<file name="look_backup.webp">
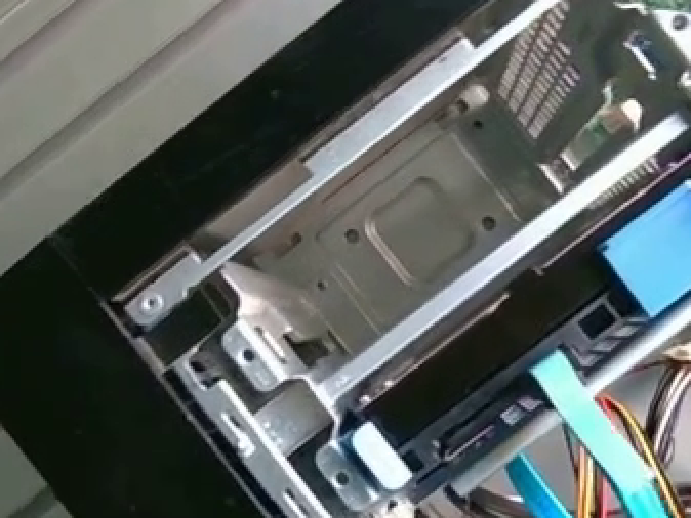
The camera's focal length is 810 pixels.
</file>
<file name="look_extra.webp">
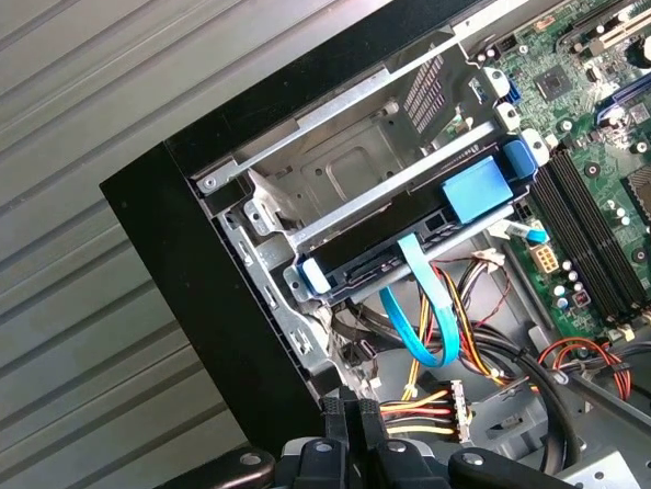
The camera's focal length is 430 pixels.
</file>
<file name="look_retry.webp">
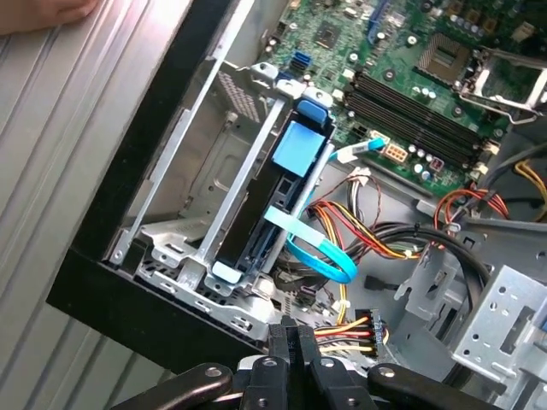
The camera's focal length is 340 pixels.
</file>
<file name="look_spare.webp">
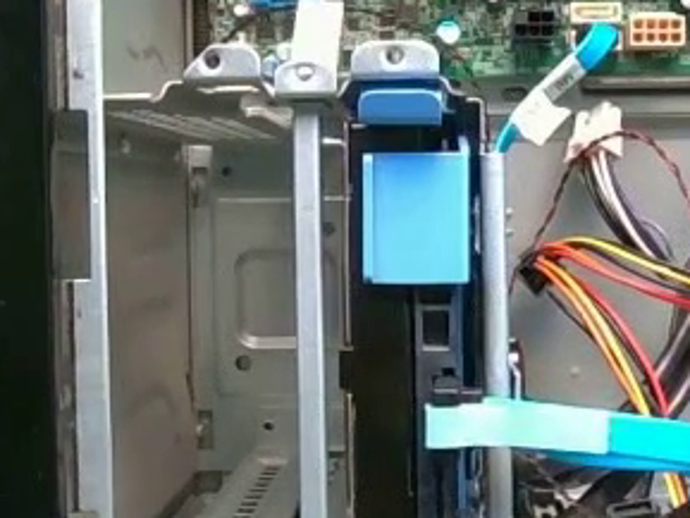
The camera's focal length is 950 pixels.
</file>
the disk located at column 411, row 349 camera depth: 7.6 inches.
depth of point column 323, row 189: 7.7 inches.
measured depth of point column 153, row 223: 12.1 inches.
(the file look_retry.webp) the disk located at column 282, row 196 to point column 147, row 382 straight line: 11.7 inches.
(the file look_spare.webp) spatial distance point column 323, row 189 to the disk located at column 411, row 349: 1.5 inches.
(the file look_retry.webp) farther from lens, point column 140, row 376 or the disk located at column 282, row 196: Point column 140, row 376.
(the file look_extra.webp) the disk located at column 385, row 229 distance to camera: 7.9 inches.
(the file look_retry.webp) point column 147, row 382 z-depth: 14.5 inches.
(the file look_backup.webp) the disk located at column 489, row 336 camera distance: 7.5 inches.
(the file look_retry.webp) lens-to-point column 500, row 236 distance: 10.2 inches.
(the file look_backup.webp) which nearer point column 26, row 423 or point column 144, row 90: Point column 26, row 423.
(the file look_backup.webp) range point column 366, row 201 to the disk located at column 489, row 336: 6.5 inches.
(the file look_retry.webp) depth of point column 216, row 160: 13.8 inches.
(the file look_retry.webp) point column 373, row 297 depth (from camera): 13.8 inches.
